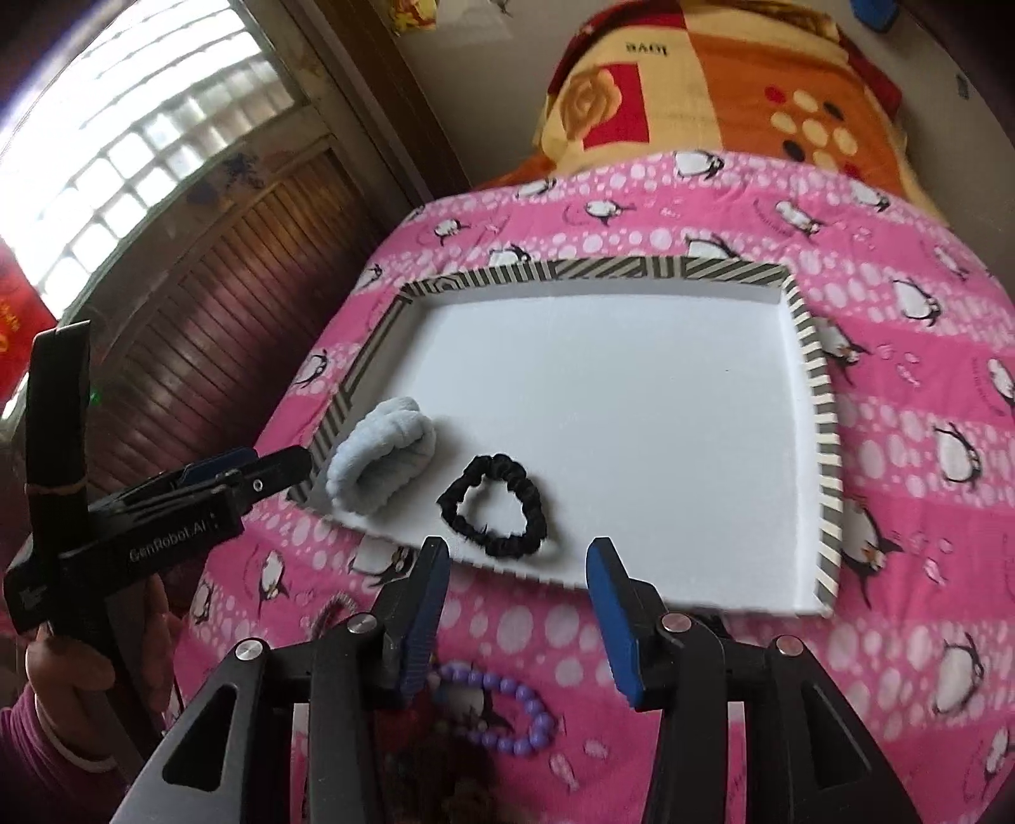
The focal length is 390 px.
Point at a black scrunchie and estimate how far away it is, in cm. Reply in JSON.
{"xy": [498, 468], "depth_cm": 22.8}
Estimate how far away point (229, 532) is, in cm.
11.5
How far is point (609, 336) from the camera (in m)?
0.26
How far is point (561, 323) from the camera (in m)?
0.29
